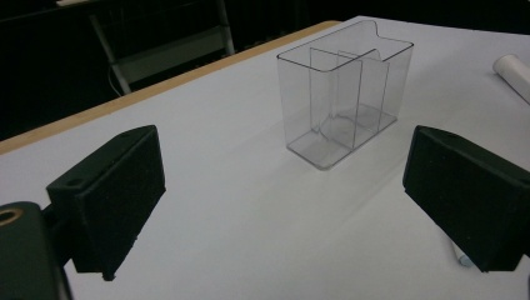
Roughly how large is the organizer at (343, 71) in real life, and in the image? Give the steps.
Real size ≈ 13.2 cm
Edge pixels: (284, 119), (407, 70)
Size in the image = √((407 − 284)² + (119 − 70)²) = 132 px
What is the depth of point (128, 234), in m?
0.077
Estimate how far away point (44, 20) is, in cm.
92.0
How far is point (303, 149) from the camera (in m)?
0.275
